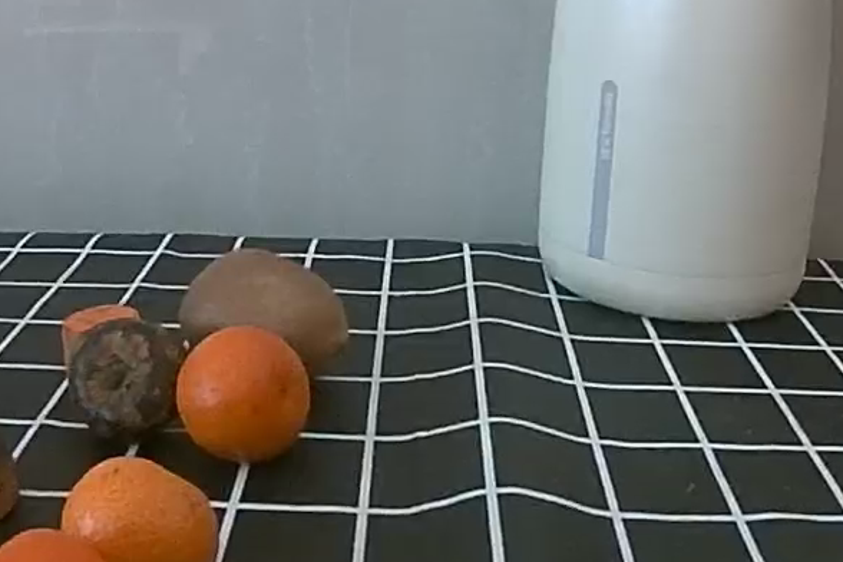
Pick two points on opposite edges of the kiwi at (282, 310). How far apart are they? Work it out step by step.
True size ≈ 6.1 cm
Endpoints: (188, 287), (347, 326)
Size in the image = √((347 − 188)² + (326 − 287)²) = 164 px
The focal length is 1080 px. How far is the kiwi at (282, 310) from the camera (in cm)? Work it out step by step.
Depth = focal length × true size ÷ size in the image = 1080 × 6.1 ÷ 164 = 40.2 cm
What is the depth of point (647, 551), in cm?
30.0
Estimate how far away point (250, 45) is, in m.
0.55
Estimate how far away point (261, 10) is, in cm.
53.8
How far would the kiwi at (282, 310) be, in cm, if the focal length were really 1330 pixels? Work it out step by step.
Depth = focal length × true size ÷ size in the image = 1330 × 6.1 ÷ 164 = 49.5 cm
